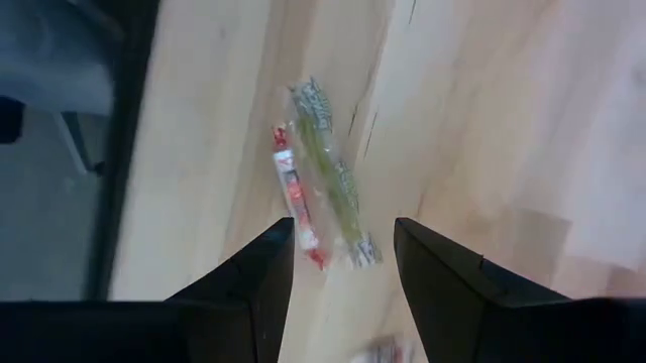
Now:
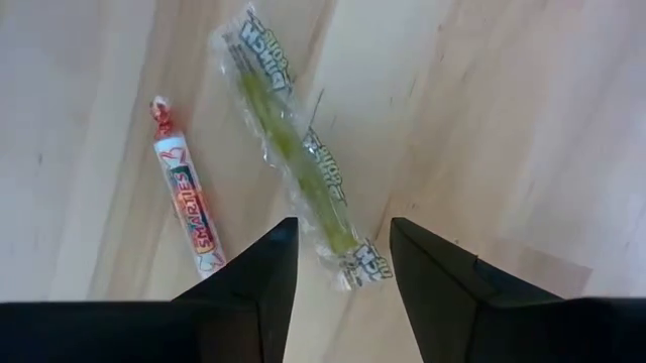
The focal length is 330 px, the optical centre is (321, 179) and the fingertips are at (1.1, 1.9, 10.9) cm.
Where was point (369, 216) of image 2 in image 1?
[410, 200]
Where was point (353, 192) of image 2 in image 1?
[397, 184]
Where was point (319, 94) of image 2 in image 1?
[374, 116]
